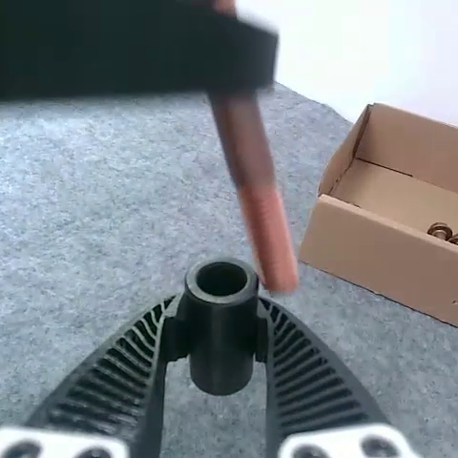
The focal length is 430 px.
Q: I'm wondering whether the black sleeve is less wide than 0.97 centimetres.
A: No
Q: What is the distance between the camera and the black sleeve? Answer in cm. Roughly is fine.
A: 11 centimetres
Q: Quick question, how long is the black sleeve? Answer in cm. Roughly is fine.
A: 4 centimetres
